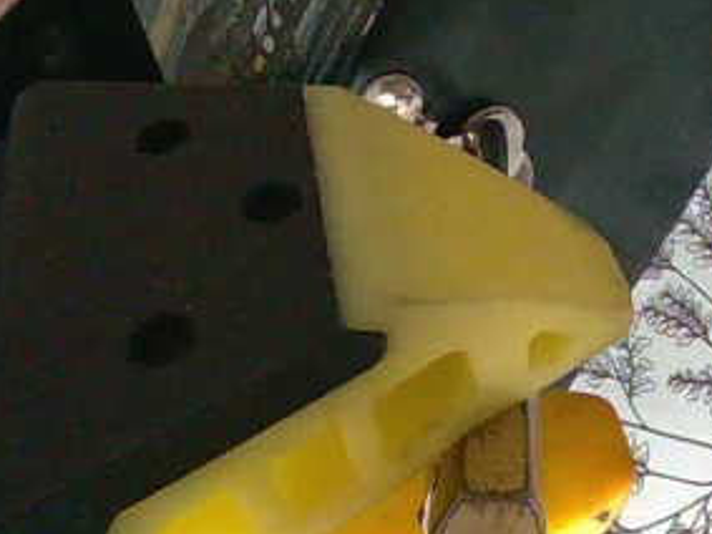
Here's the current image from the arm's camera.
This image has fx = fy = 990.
Please identify which of the surface at (x=202, y=54) and the key at (x=486, y=520) is nearest the camera.
Answer:
The key at (x=486, y=520).
Please identify which of the surface at (x=38, y=220) and the surface at (x=655, y=472) is nearest the camera.
Answer:
The surface at (x=38, y=220).
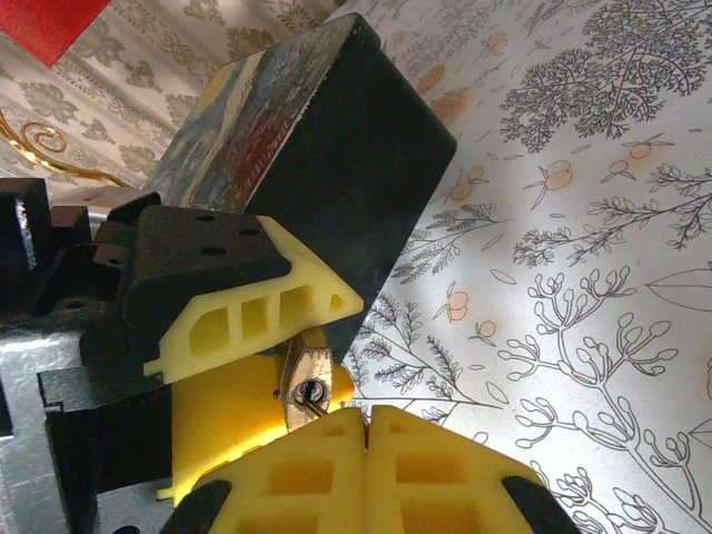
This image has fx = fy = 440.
Please identify which of the box at (x=334, y=156) and the padlock at (x=303, y=378) is nearest the camera.
Answer:
The padlock.
Please identify which of the key at (x=320, y=398) and the surface at (x=433, y=357) is nearest the camera.
Answer:
The key at (x=320, y=398).
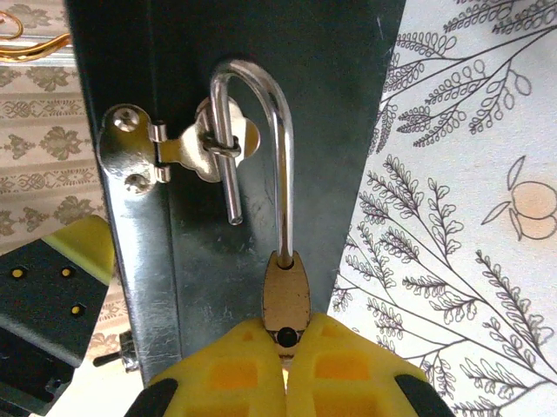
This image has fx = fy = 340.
Please identify which of the padlock at (x=286, y=291) and the surface at (x=214, y=294) is nearest the camera.
Answer:
The padlock at (x=286, y=291).
